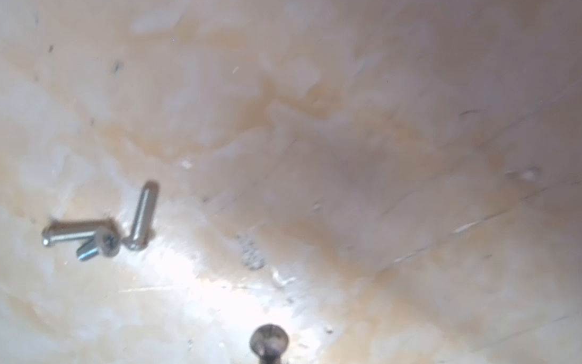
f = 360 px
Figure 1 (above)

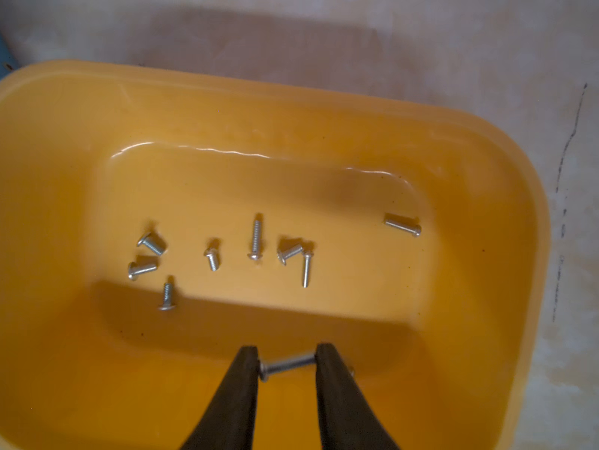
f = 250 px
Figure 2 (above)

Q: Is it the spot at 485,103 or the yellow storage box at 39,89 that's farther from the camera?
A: spot at 485,103
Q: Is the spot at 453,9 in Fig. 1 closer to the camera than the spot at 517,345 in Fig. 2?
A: Nope.
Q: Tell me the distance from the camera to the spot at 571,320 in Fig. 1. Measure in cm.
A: 16.9
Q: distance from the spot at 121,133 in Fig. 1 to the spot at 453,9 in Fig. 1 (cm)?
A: 13.3
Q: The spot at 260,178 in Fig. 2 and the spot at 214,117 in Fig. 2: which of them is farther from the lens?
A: spot at 260,178 in Fig. 2
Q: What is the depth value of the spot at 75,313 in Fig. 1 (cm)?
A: 14.1
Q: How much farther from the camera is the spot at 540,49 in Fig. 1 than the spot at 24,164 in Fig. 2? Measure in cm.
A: 3.6
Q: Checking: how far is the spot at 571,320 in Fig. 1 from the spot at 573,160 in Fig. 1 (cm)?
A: 6.9
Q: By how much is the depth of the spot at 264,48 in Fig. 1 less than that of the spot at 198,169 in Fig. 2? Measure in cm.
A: 2.2
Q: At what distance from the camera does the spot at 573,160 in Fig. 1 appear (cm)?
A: 15.6
